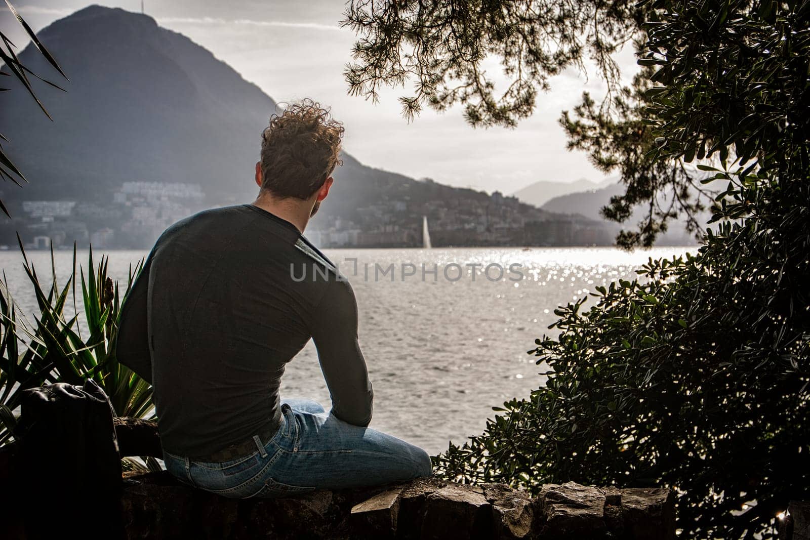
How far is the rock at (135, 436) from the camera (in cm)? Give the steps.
Endpoints: (116, 438), (160, 438)
Actual size ≈ 14.4 cm
Apparent size = 160 - 116 = 44 px
Focal length ≈ 620 px
Distance = focal length * actual size / apparent size = 620 * 14.4 / 44 = 202.9 cm
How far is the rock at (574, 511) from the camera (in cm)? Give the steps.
Endpoints: (535, 510), (604, 510)
Actual size ≈ 18.8 cm
Apparent size = 604 - 535 = 69 px
Distance = focal length * actual size / apparent size = 620 * 18.8 / 69 = 168.9 cm
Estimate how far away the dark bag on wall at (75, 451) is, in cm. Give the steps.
Endpoints: (65, 383), (74, 539)
Actual size ≈ 38.4 cm
Apparent size = sqrt((74 - 65)^2 + (539 - 383)^2) = 156 px
Distance = focal length * actual size / apparent size = 620 * 38.4 / 156 = 152.6 cm
